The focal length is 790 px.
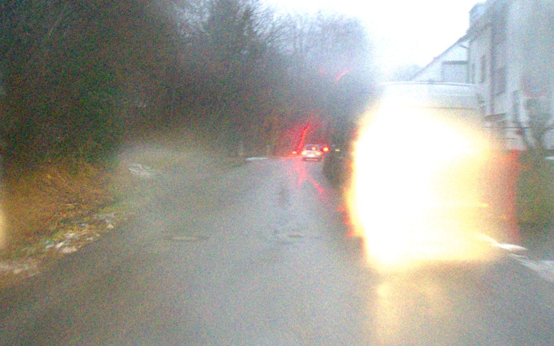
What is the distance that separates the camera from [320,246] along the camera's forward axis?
11799 millimetres

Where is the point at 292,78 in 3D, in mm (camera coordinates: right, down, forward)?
(990, -5617, 48807)

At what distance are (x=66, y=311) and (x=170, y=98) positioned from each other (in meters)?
27.2

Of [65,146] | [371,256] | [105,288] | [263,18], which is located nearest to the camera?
[105,288]

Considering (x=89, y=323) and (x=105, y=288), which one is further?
(x=105, y=288)

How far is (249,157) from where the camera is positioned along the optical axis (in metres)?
72.7

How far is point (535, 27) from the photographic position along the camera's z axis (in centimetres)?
3383

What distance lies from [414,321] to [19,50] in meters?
8.04

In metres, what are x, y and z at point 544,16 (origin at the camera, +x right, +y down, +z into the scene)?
(11.19, -6.26, 32.87)

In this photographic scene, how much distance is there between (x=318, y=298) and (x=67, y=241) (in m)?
5.36

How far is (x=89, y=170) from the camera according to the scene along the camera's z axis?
73.2ft

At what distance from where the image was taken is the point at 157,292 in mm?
8097

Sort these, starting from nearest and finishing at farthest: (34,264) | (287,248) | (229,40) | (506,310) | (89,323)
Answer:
(89,323), (506,310), (34,264), (287,248), (229,40)

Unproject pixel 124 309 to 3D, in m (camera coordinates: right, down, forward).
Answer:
(-1.39, 1.19, 7.25)

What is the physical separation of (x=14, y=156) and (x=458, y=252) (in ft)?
29.5

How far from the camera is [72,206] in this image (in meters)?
17.3

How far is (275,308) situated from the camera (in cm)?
741

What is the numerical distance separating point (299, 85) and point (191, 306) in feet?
129

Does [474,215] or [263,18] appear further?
[263,18]

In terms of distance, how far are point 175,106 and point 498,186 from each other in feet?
74.0

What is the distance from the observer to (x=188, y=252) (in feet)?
36.1

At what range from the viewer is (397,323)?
12900mm

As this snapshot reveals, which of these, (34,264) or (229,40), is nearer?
(34,264)
